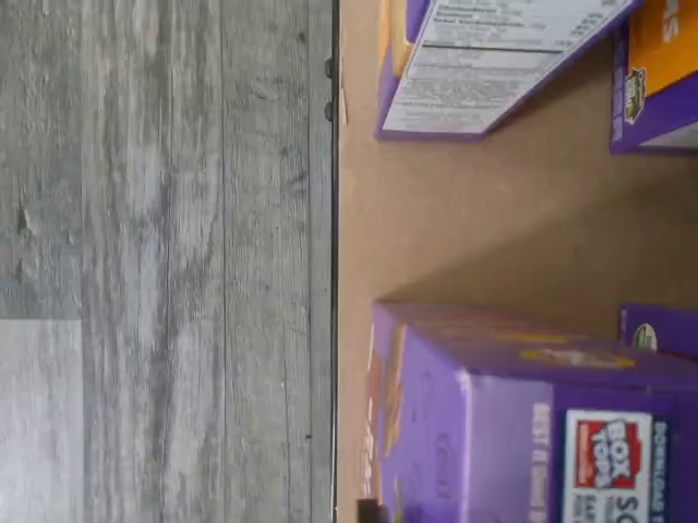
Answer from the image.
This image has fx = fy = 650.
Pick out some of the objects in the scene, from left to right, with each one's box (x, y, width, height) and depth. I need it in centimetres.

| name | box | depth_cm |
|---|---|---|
| purple cardboard box | [362, 304, 336, 219] | 9.7 |
| purple cardboard box | [376, 0, 264, 141] | 18.7 |
| purple cardboard box | [611, 0, 87, 153] | 25.6 |
| purple cardboard box | [619, 304, 79, 54] | 26.1 |

